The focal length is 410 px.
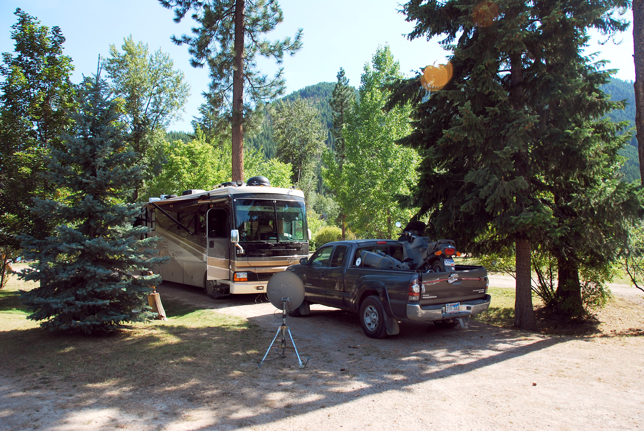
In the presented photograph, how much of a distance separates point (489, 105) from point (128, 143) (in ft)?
24.0

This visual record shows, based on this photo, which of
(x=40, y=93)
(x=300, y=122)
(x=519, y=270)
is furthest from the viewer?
(x=300, y=122)

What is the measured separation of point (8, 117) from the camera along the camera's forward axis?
10.4 m

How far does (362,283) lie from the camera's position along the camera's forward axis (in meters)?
7.89

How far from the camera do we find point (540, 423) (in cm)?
417

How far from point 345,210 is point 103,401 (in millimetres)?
18290

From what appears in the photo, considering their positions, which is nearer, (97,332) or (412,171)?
(97,332)

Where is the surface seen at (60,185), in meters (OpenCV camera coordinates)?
(-4.45, -0.51, 7.01)

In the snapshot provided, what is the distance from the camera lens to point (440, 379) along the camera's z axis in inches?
217

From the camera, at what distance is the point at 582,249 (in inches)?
320

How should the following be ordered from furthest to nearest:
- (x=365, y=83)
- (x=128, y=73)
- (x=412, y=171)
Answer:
(x=128, y=73), (x=365, y=83), (x=412, y=171)

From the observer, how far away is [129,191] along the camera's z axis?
741 centimetres

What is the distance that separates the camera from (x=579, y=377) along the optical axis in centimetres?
559

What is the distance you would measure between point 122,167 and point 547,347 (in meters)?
8.28

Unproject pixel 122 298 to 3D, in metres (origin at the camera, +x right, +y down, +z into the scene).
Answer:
(-3.43, 1.43, 7.09)

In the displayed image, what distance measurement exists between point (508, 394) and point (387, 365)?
5.70ft

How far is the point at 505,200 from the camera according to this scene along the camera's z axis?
828 centimetres

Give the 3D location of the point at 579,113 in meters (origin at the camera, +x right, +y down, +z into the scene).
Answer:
(5.32, -2.11, 8.52)

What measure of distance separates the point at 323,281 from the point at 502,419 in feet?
17.0

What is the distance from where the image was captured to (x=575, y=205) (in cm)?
833

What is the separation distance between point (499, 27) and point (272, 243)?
7.74 metres

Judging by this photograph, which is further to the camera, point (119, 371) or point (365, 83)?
point (365, 83)
